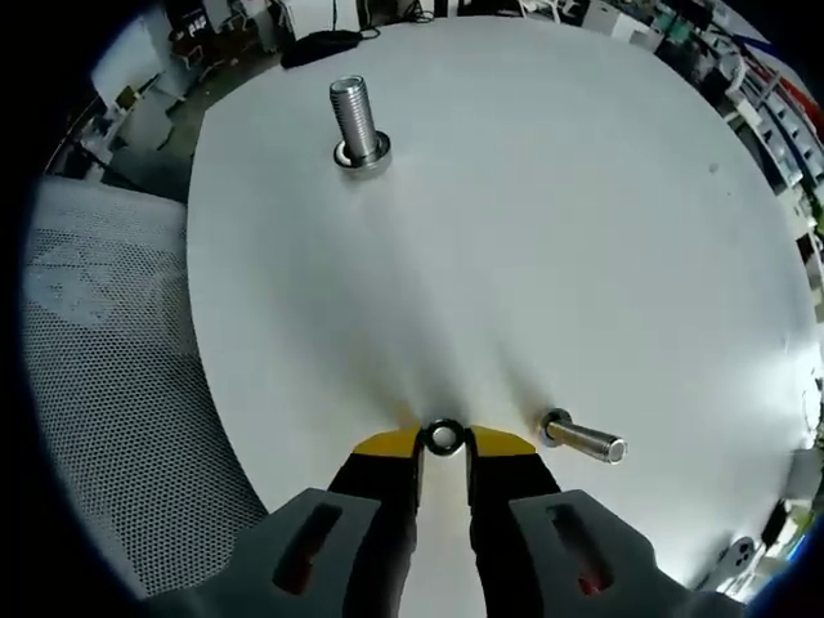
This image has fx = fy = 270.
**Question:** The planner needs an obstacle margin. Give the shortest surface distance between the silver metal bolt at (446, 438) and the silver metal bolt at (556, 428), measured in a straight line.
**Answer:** 1.6in.

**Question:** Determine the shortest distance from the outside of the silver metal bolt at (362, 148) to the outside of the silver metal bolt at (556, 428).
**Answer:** 6.4in.

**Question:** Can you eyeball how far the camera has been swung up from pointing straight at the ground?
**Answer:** 14°.

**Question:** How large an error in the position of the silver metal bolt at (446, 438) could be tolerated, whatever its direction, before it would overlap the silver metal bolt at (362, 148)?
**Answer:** 5.7in.

